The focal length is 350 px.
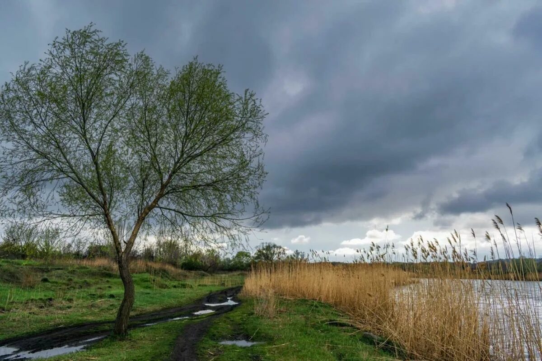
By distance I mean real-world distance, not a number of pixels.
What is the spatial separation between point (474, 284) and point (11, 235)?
11.4 metres

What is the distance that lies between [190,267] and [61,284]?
2746cm

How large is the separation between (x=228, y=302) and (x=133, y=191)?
10061 mm

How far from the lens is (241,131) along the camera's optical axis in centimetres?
1052

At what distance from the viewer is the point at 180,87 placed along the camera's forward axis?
400 inches

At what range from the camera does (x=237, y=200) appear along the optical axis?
33.9ft

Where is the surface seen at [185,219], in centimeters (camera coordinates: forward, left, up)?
(1036, 249, -114)

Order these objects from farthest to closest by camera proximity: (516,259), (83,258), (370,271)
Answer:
(83,258)
(370,271)
(516,259)

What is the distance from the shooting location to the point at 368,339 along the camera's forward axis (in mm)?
9141

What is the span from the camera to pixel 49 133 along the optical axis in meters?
9.23

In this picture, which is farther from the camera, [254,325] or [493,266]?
[254,325]

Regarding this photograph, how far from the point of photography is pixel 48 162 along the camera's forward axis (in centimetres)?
934

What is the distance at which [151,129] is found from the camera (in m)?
10.3

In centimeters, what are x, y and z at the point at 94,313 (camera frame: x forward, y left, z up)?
(1391, 693, -523)

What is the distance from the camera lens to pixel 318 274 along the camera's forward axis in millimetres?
15945

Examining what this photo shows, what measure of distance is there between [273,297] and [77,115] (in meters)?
8.40

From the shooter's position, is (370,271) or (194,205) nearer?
(194,205)

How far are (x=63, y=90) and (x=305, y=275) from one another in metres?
11.9

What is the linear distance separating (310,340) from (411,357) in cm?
231

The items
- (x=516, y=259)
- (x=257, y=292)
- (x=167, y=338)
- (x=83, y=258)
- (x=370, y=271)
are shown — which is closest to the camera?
(x=516, y=259)

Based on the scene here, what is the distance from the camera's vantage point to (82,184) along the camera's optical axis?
9188 millimetres

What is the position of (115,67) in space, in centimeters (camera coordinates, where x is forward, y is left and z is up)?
(986, 434, 314)

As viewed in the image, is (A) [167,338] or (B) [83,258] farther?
(B) [83,258]
